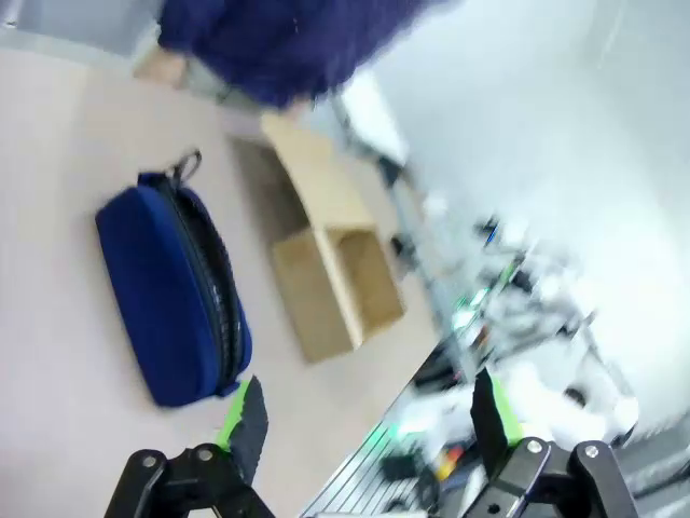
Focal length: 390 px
is the camera less than 20 in away from the point at (99,341)
Yes.

I want to know how far the point at (648,490) is from the camera.
84.3 in.

Checking: how far is the point at (317,62) from the point at (71,330)?
23.5 in.

Work out which of the point at (199,52) and the point at (621,255) is closer to the camera.
The point at (199,52).

Say how far the point at (648,490) is from the point at (99,341).
149.3 in.

What's the camera's distance to the point at (99,394)?
10.9 in.

camera to the point at (71,330) distance pls
10.8 in.

